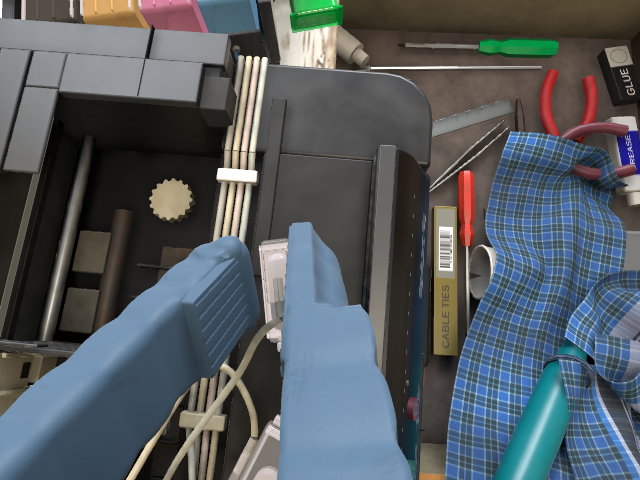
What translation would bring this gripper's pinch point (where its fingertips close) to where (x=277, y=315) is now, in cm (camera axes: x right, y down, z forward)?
(-0.5, 2.2, -1.3)

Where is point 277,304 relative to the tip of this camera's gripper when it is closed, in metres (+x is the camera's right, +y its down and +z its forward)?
(-0.006, 0.017, -0.012)

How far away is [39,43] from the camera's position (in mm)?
234

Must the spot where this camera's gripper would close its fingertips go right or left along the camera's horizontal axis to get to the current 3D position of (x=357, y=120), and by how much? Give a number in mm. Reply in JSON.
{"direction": "right", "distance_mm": 33}

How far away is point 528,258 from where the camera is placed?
38.6 cm

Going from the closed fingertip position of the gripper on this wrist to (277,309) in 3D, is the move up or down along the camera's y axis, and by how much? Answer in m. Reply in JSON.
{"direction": "down", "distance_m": 0.019}

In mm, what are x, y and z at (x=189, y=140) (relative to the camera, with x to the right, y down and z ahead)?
(-81, -62, 273)

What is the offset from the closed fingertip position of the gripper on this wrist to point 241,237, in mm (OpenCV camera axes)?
(-29, -11, 38)

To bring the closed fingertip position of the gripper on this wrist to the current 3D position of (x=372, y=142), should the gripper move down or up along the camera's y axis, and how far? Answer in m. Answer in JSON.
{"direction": "up", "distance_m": 0.063}

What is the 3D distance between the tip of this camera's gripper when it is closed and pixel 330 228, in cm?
4.2

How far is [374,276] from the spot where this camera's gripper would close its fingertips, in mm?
39

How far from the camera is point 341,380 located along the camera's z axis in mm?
91

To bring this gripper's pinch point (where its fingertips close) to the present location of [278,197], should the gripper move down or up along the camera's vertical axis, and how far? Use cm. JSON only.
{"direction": "up", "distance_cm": 3.2}

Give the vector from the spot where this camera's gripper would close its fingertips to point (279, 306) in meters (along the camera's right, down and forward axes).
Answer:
(-0.005, 0.018, -0.013)

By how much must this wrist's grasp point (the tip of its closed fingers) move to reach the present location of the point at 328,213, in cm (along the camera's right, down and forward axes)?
(1.6, -2.3, 3.7)

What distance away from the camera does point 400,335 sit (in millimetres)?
202

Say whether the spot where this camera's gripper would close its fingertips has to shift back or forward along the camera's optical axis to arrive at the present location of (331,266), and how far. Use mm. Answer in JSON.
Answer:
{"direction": "back", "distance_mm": 27}
